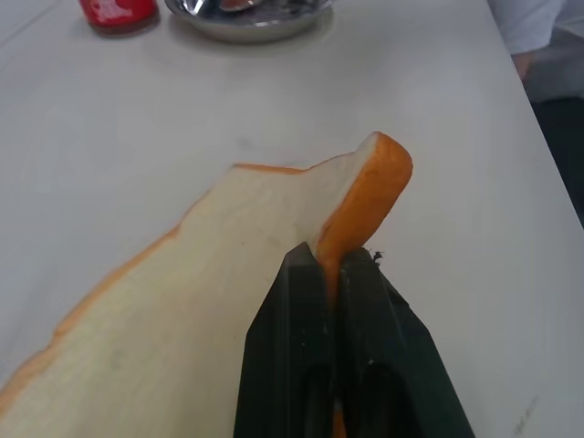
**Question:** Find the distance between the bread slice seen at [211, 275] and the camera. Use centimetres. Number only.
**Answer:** 13.6

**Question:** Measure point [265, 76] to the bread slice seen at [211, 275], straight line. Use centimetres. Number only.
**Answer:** 16.7

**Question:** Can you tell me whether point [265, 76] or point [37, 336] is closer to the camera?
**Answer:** point [37, 336]

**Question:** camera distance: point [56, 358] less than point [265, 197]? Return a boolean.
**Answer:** True

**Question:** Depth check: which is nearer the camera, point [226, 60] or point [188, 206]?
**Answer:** point [188, 206]

